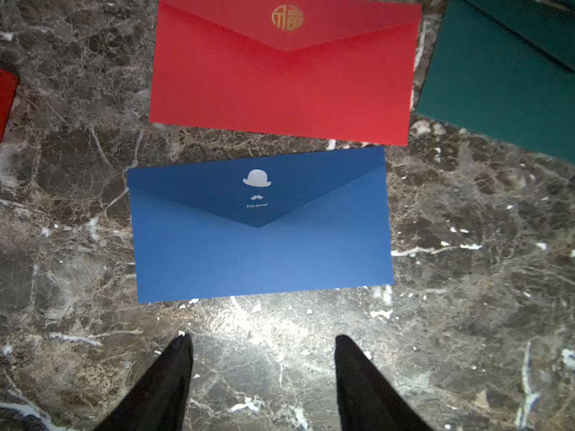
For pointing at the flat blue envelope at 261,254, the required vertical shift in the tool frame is down.
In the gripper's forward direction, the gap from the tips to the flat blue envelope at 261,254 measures 4.2 inches.
